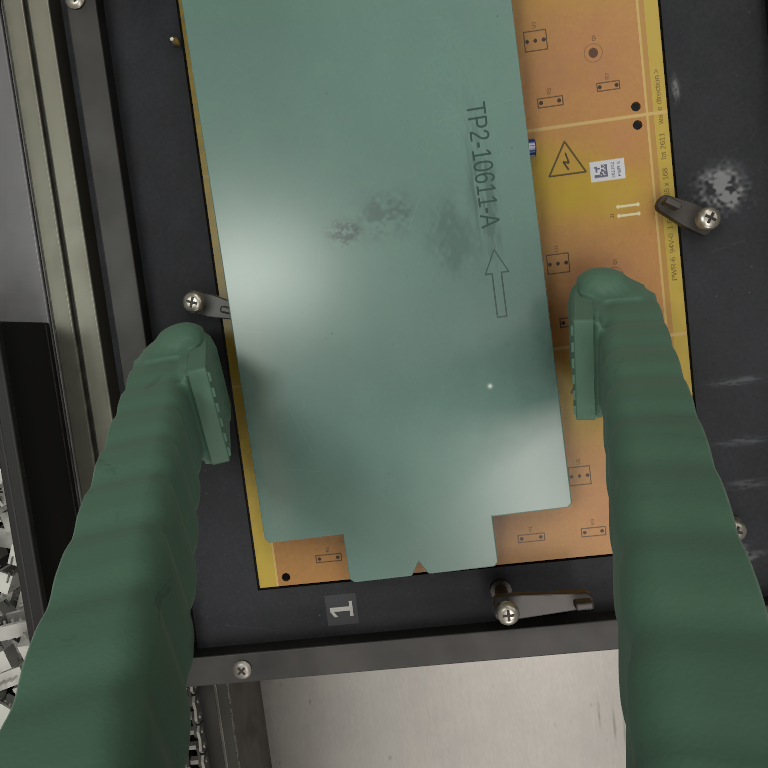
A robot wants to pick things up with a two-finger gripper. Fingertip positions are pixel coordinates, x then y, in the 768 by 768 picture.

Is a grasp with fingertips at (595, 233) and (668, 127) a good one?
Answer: No

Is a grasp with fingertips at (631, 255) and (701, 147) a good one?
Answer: Yes

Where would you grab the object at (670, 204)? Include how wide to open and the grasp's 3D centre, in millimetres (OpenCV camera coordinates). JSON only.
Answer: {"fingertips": [[663, 254], [705, 172]], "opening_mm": 31, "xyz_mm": [106, -60, 231]}

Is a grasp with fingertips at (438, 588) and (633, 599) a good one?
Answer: Yes

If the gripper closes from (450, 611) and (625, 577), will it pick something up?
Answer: Yes

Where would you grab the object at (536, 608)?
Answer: [[534, 549], [537, 632]]

